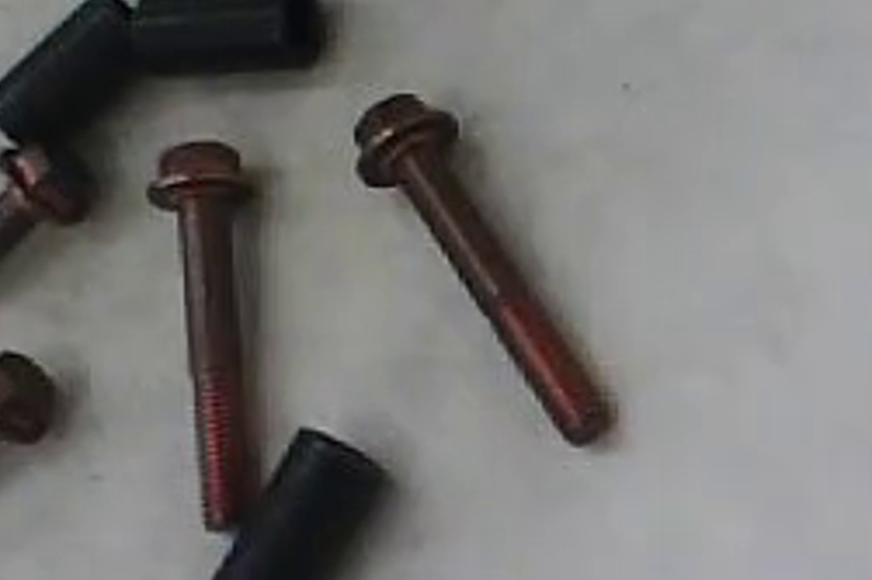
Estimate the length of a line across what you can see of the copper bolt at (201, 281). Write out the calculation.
Real span ≈ 7.0 cm
Edge pixels: (201, 144), (201, 519)
Span in the image = 519 - 144 = 375 px
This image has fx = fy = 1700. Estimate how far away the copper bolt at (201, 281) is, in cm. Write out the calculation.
Depth = focal length · real span / span in the image = 1700 · 7.0 / 375 = 31.7 cm
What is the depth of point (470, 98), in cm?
31.8
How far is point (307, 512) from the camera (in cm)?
29.4
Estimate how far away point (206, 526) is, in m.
0.310
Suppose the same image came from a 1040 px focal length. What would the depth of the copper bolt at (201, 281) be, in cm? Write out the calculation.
Depth = focal length · real span / span in the image = 1040 · 7.0 / 375 = 19.4 cm
